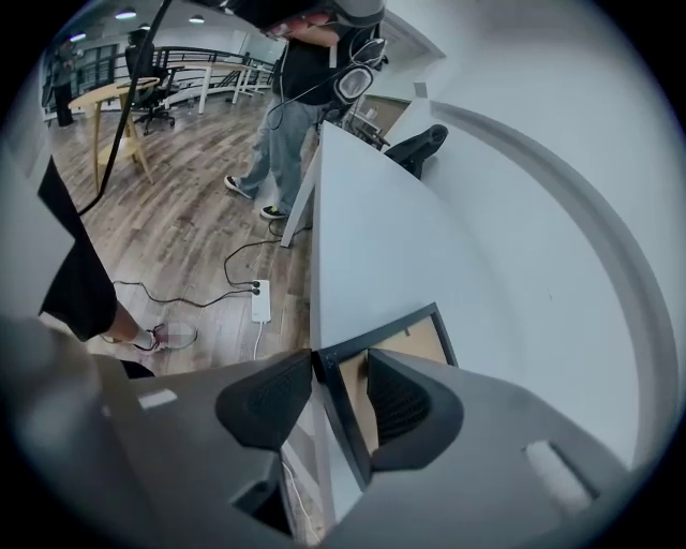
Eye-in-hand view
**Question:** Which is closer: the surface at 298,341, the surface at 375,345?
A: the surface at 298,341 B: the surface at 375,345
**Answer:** B

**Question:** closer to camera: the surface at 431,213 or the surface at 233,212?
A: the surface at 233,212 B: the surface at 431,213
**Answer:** B

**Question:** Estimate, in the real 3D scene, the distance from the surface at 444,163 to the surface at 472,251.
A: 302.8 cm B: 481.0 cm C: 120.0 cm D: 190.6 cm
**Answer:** C

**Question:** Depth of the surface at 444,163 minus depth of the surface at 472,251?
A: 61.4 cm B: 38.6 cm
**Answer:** A

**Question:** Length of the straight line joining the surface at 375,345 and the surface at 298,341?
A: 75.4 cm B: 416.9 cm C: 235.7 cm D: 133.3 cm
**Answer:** A

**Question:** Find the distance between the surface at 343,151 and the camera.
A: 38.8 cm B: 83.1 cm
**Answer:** A

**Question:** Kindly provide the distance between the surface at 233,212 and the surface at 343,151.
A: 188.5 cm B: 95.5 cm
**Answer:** B

